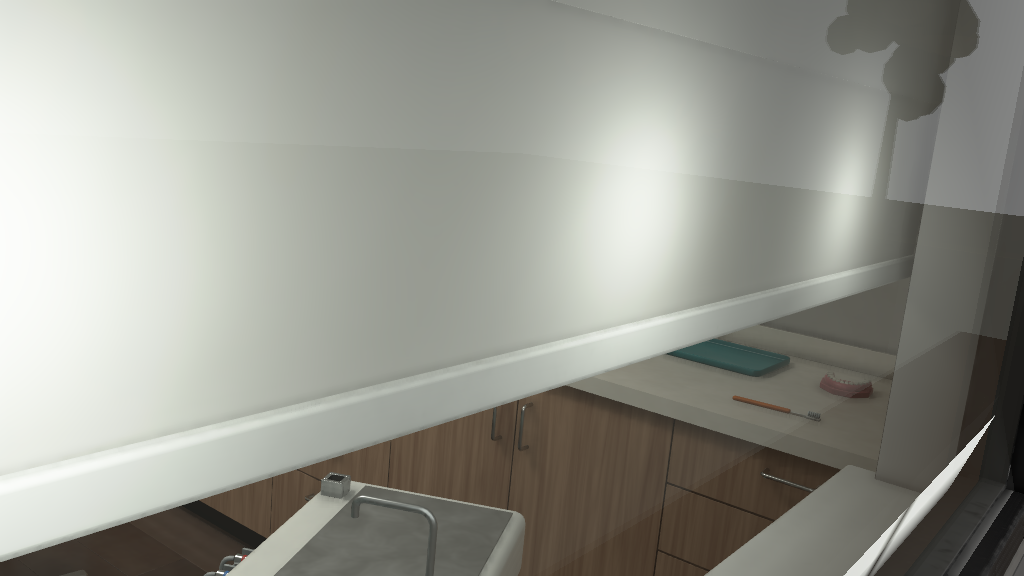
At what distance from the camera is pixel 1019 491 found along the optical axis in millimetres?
901

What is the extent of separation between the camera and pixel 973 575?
27.98 inches

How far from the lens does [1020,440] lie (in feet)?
2.941

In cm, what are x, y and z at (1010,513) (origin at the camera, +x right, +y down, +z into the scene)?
(46.5, 21.0, 84.3)

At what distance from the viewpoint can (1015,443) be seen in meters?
0.899

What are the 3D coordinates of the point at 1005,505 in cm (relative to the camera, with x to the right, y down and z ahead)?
(47.1, 20.7, 86.1)

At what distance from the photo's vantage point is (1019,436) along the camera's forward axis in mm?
897

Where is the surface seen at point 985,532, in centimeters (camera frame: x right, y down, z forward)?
(41.7, 21.5, 79.5)

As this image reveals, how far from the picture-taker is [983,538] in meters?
0.782

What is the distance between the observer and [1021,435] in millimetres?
895

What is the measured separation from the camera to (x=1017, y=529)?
0.838 meters

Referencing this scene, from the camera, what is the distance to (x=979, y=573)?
2.346ft
